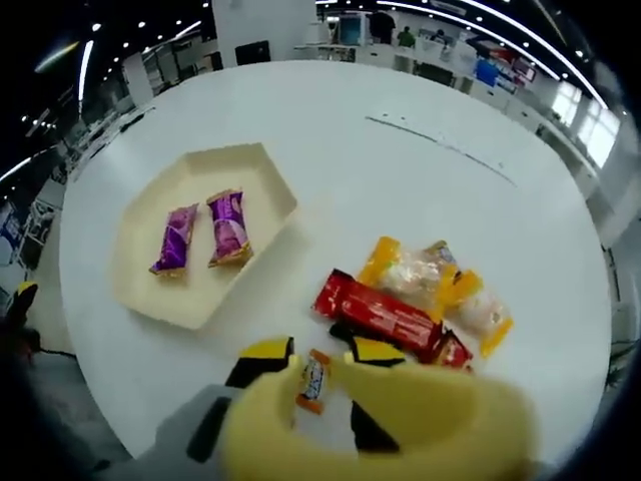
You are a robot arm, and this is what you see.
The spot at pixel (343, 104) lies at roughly 13.5 inches from the camera.
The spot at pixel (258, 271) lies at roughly 6.5 inches from the camera.
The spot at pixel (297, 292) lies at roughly 6.1 inches from the camera.
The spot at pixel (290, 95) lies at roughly 15.3 inches from the camera.
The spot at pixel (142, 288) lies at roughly 5.9 inches from the camera.
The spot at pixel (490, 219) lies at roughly 7.3 inches from the camera.
